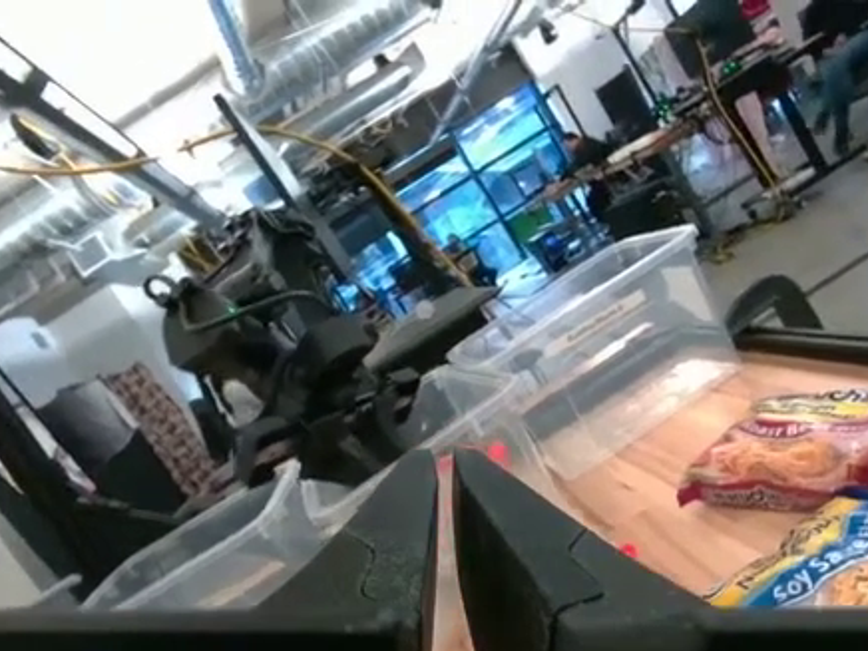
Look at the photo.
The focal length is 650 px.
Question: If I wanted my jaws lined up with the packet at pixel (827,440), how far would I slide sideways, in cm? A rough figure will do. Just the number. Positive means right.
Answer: 26

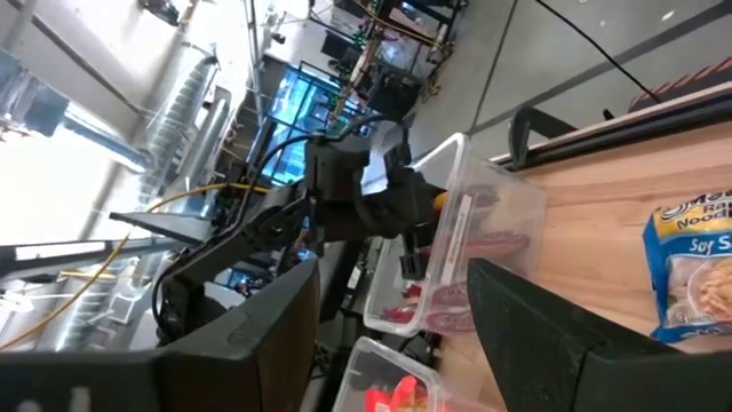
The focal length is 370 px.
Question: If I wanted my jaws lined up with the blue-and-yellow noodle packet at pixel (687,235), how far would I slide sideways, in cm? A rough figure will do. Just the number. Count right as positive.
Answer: 23

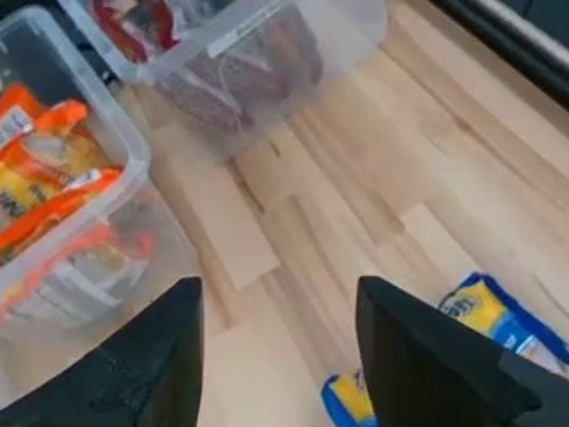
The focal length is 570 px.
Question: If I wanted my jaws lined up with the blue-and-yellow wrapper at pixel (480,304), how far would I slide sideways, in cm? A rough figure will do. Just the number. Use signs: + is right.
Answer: 15

